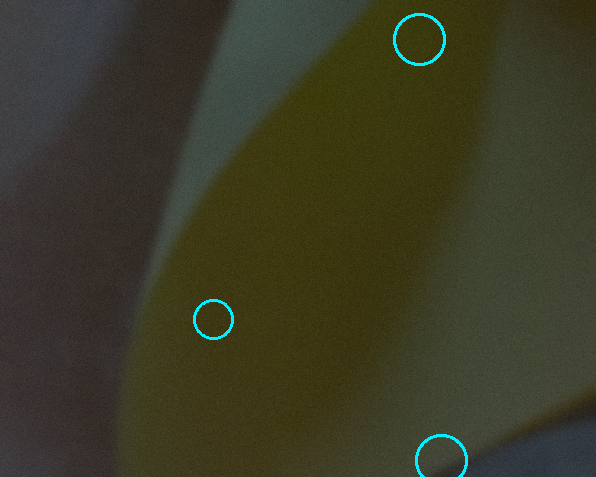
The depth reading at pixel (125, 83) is 18.9 centimetres.
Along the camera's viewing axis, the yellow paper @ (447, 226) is 8.1 centimetres out.
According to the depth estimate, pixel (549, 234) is 7.0 centimetres from the camera.
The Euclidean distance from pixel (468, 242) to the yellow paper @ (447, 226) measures 0.4 centimetres.
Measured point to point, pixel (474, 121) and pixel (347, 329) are 3.4 centimetres apart.
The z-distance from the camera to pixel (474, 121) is 8.0 centimetres.
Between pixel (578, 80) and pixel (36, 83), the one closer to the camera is pixel (578, 80).
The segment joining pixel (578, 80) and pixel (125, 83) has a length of 14.9 centimetres.
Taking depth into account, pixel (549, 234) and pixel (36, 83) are 28.1 centimetres apart.
